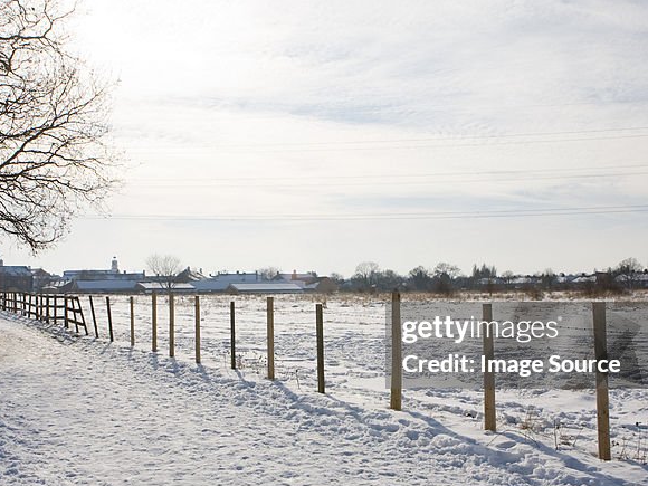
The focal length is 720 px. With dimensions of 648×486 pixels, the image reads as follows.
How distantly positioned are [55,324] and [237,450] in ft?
78.7

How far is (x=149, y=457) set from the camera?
734 centimetres

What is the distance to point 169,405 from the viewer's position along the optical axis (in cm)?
1033

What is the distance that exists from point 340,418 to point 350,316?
24.7 metres

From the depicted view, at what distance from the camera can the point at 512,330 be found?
24768 millimetres

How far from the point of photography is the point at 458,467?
6.99 metres

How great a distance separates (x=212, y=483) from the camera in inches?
255

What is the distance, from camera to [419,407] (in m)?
10.0

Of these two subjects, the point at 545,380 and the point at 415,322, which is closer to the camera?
the point at 545,380

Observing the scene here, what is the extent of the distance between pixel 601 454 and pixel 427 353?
38.9ft

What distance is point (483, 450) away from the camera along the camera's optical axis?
7.42 m

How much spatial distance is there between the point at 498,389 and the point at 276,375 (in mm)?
3988

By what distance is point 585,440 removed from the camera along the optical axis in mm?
8151

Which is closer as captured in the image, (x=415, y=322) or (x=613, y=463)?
(x=613, y=463)

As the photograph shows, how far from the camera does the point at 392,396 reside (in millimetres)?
9763

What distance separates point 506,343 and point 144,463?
16.3m

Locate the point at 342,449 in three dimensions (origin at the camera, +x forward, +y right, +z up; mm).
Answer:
(7724, 183, -2169)

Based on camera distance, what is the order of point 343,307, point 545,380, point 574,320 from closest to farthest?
point 545,380 → point 574,320 → point 343,307

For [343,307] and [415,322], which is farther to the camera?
[343,307]

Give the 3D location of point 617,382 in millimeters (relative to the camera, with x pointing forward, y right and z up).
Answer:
(14297, 5546, -2644)

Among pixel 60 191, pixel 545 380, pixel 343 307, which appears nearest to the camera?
pixel 545 380

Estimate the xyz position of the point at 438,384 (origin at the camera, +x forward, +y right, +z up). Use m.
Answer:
(13.35, 2.05, -2.55)

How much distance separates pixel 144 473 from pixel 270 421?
2.62 meters
